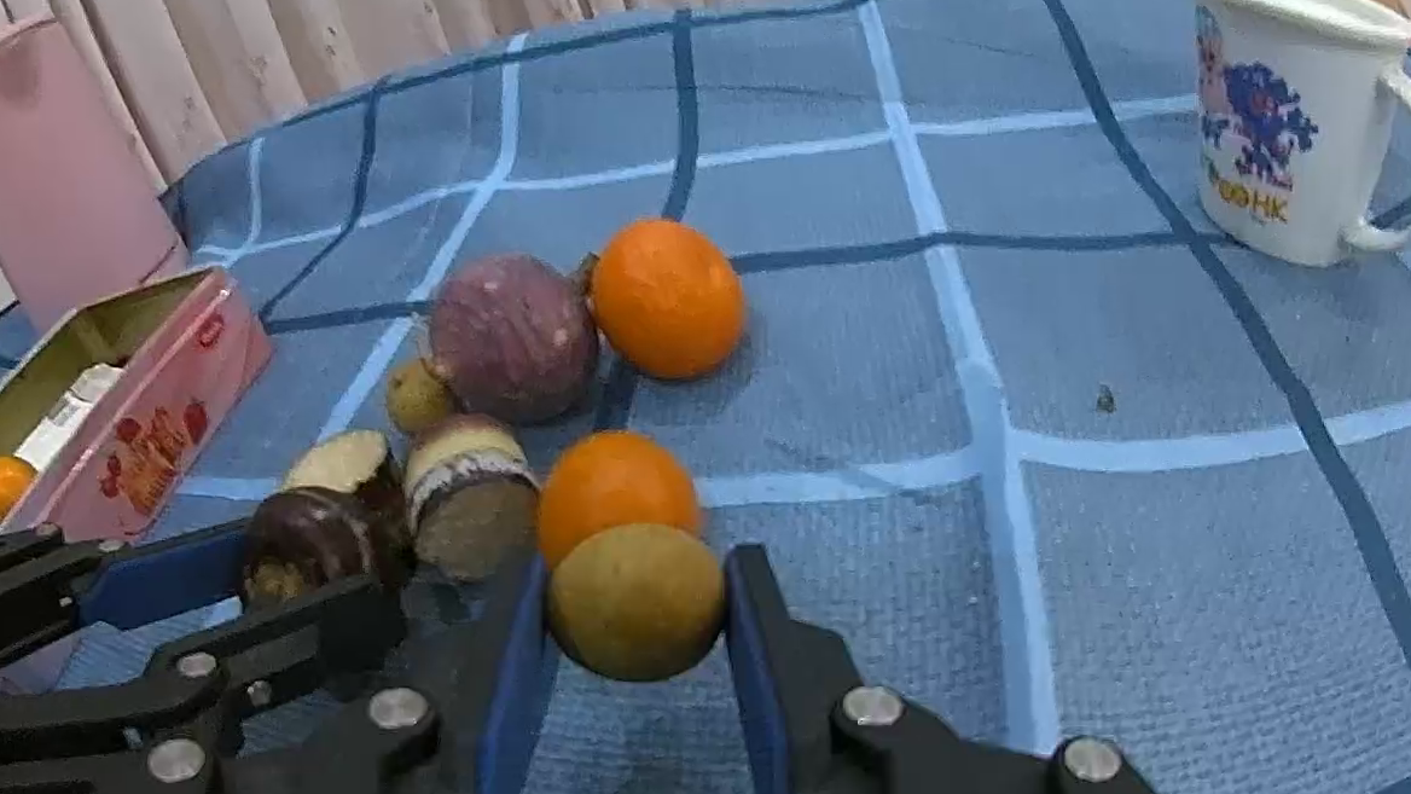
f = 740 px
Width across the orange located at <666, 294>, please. ~4.7 cm
